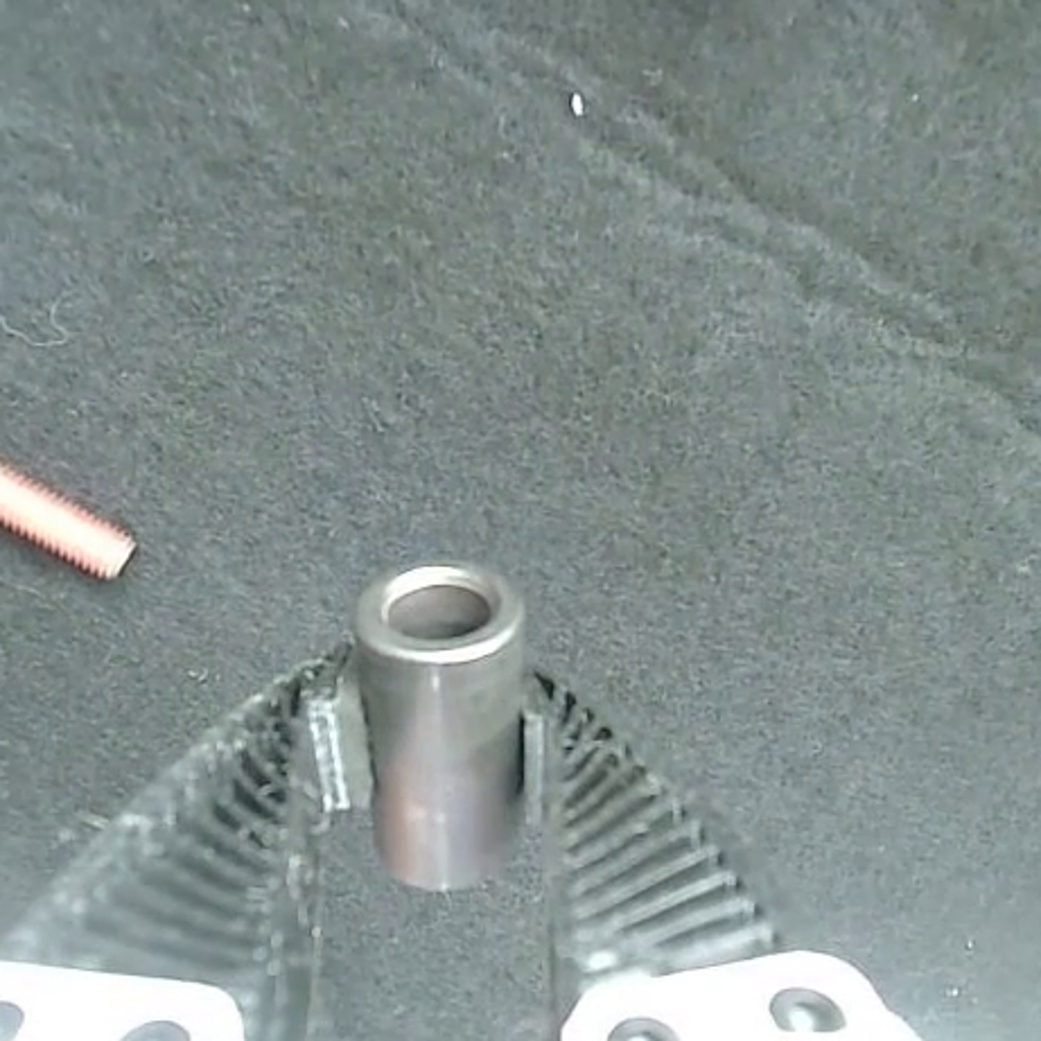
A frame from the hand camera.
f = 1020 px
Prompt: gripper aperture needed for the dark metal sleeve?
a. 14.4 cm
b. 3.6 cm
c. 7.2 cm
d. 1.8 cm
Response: d.

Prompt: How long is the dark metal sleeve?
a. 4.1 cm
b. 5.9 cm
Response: a.

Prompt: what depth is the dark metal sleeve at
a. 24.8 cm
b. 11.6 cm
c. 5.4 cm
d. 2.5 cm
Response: b.

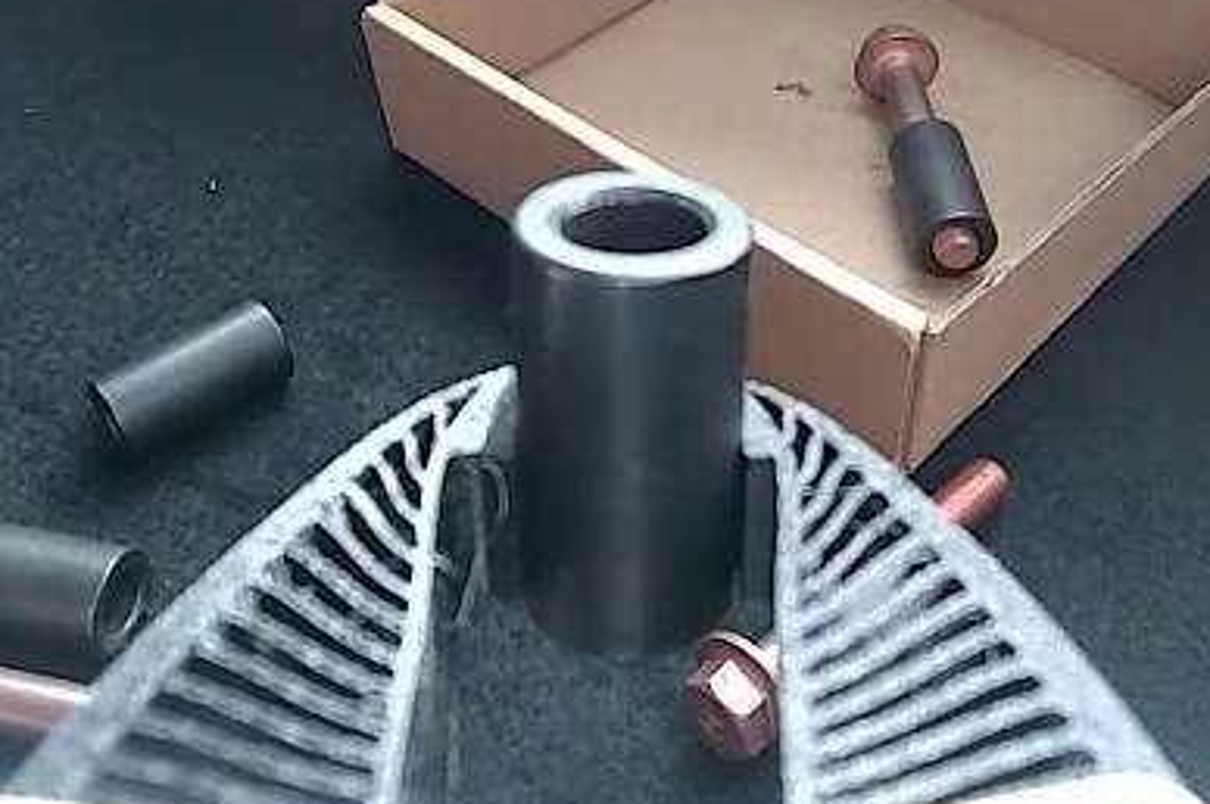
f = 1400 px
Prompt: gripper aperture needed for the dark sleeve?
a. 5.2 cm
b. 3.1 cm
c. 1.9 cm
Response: c.

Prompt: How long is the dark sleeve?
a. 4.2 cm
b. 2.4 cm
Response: a.

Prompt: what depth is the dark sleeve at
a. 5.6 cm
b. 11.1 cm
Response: b.

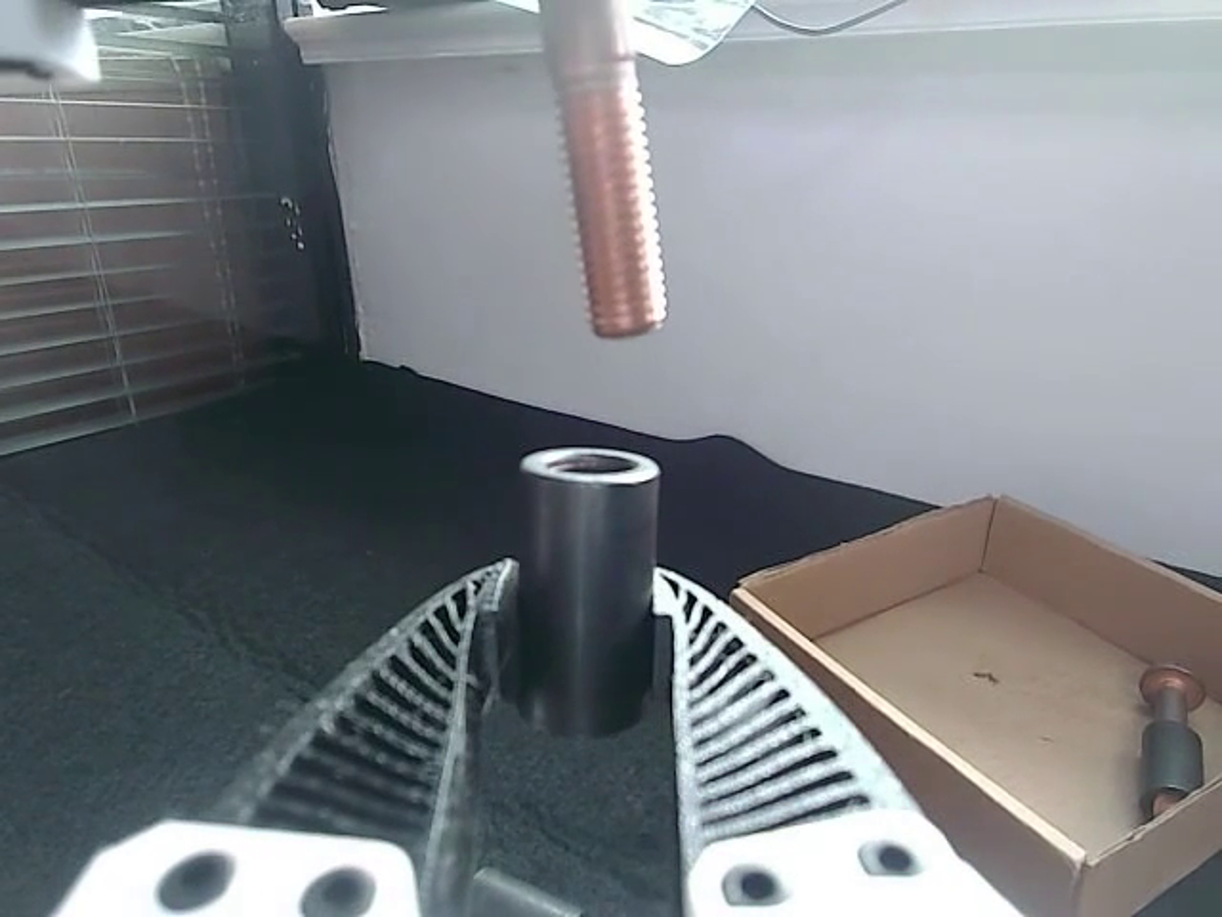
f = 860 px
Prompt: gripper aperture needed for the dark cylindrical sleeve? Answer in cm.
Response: 1.9 cm

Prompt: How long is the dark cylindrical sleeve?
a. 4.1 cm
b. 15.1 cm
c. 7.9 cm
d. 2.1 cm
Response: a.

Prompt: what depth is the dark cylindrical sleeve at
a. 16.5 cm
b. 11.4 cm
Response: b.

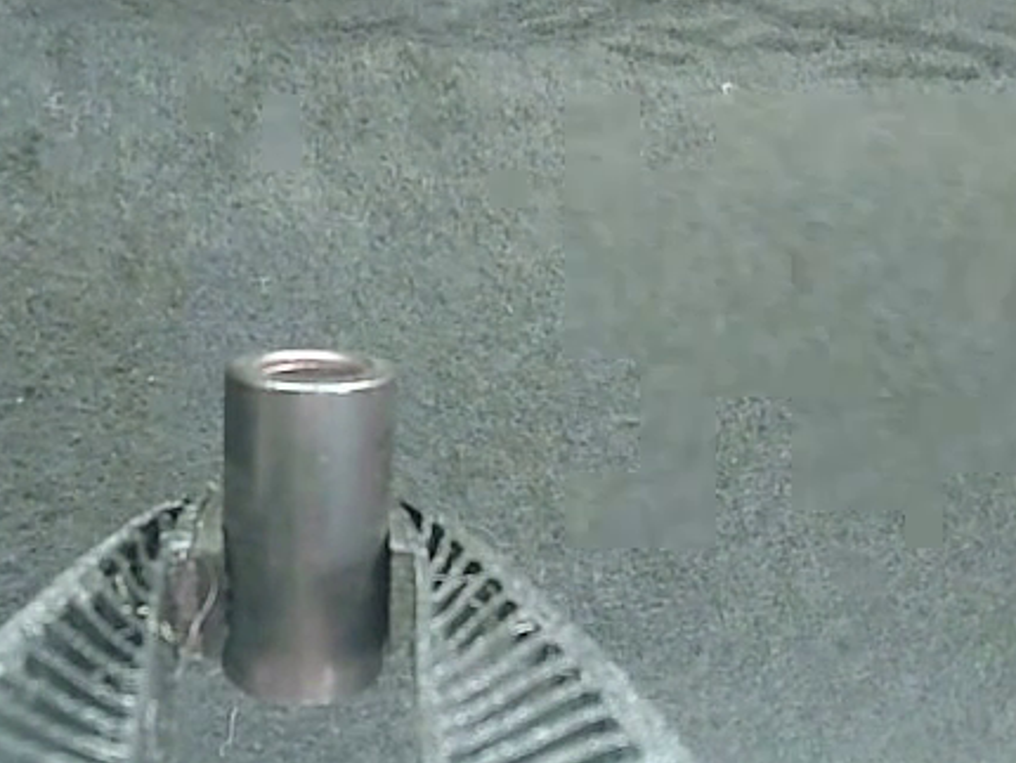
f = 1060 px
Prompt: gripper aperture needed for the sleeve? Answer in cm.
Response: 1.8 cm

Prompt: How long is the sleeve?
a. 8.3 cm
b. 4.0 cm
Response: b.

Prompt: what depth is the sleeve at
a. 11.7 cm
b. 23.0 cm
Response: a.

